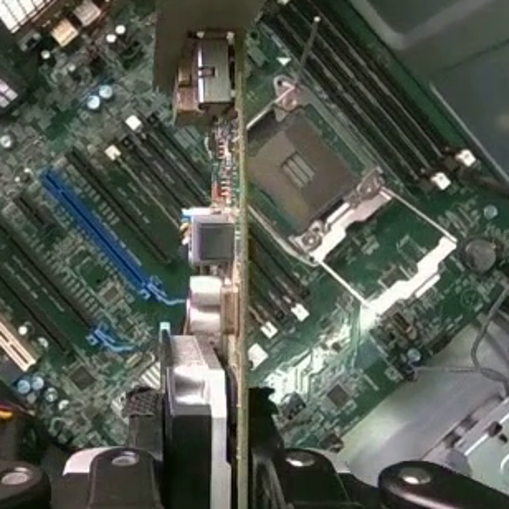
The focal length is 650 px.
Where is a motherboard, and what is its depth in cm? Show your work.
Position in the image: (42, 252)
Opposite edges: (39, 61), (364, 416)
Size in the image = √((364 - 39)² + (416 - 61)²) = 481 px
Real size ≈ 29.4 cm
Depth = focal length × real size / size in the image = 650 × 29.4 / 481 = 39.7 cm
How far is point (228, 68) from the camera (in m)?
0.14
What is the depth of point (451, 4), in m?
0.32
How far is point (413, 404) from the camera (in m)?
0.41
